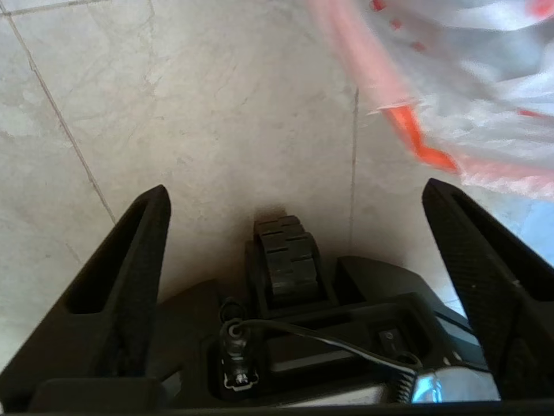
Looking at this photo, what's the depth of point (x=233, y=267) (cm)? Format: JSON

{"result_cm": 55.5}

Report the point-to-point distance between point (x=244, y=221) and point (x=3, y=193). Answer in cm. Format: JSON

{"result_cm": 28.0}

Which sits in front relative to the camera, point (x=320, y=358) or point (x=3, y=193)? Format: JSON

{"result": "point (x=320, y=358)"}

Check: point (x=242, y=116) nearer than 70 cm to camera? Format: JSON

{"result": true}

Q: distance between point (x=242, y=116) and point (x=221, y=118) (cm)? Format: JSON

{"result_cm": 2.2}

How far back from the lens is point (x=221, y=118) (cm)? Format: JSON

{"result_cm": 41.0}

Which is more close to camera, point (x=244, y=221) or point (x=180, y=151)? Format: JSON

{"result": "point (x=180, y=151)"}

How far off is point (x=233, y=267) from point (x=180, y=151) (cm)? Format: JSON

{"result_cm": 20.7}

